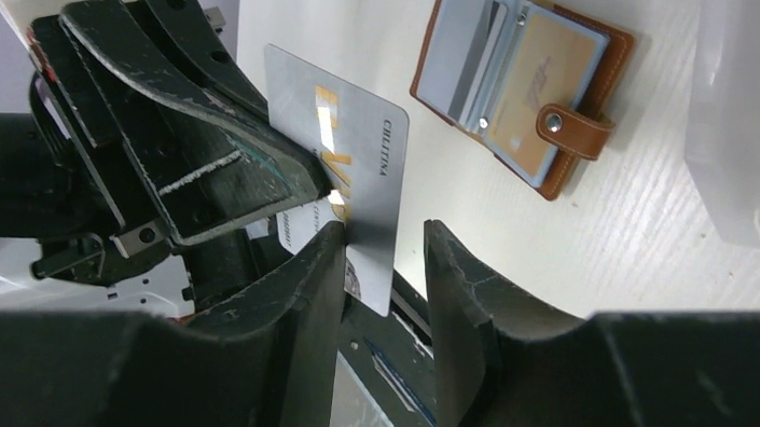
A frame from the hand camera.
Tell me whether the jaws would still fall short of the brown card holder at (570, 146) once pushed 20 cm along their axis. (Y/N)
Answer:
N
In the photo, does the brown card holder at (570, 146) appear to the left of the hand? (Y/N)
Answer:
N
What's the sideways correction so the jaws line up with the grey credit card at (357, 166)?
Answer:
left: 0.7 cm
